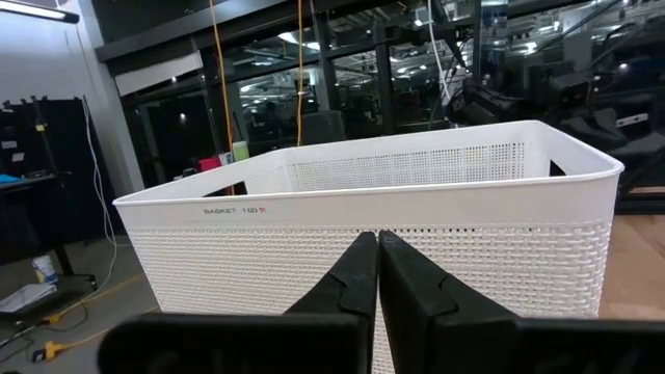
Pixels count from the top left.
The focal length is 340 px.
Q1. Estimate, in the real 3D scene, the distance from point (502, 303) to point (422, 98). I need it in metres. Digits only.
A1. 2.99

Q2. From the viewpoint of this shot, is point (94, 53) under 2.4 meters away?
A2. no

Q3. Point (394, 99) vs point (31, 293), which is nearer the lens?
A3. point (394, 99)

Q4. Which has the larger depth value, point (502, 303) or point (422, 98)?
A4. point (422, 98)

Q5. So how far away from us is point (350, 255) in this picture? I need it in metres. Digits only.
A5. 0.09

Q6. need distance point (31, 293) to point (209, 94)
I need it in metres. Digits only.
A6. 2.62

Q7. Distance of point (209, 94) from the lens? I need it in metres. Digits only.
A7. 4.11

